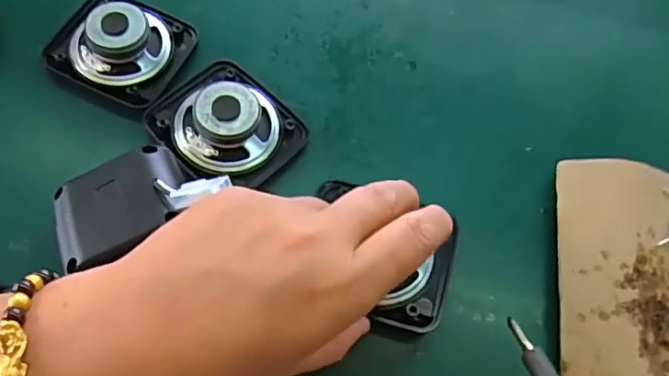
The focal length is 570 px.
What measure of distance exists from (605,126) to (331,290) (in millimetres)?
219

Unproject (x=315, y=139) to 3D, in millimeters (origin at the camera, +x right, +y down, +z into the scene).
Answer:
(-12, -26, 314)

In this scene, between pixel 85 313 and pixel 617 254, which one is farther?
pixel 617 254

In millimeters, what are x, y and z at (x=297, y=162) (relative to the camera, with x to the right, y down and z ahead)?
(-21, -13, 305)

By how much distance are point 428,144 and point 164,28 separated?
0.162 m

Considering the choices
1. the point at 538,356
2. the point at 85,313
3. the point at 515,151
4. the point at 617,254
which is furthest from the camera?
the point at 515,151

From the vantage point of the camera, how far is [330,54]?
0.340 meters

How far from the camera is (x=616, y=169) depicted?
315mm

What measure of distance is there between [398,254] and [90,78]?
20.1 centimetres

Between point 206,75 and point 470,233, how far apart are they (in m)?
0.165

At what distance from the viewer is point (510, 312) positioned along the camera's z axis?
28.5 cm

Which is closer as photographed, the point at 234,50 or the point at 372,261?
the point at 372,261

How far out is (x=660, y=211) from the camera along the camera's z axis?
30.9cm

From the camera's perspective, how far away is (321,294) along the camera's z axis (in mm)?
193

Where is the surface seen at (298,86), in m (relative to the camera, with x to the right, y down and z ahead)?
(-0.022, -0.057, 0.328)

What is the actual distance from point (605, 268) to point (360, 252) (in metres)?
0.144

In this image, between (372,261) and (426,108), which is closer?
(372,261)

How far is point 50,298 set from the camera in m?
0.183

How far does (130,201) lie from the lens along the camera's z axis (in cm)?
24.8

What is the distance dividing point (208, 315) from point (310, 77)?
0.603ft

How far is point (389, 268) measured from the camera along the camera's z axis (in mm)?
206

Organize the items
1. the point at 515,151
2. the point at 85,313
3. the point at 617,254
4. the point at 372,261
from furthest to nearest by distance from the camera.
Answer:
the point at 515,151
the point at 617,254
the point at 372,261
the point at 85,313

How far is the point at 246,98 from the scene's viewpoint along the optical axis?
0.294 metres
